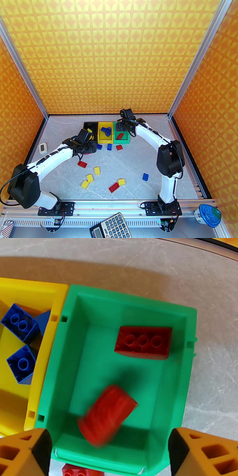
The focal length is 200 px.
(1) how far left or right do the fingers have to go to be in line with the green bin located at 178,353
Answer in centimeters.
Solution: Approximately 6.4 cm to the right.
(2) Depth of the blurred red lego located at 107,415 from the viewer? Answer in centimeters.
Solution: It's about 18.7 cm away.
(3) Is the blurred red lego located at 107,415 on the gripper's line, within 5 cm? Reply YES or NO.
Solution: NO
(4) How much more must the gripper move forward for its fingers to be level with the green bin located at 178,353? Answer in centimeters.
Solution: 8.7 cm from the fingertips.
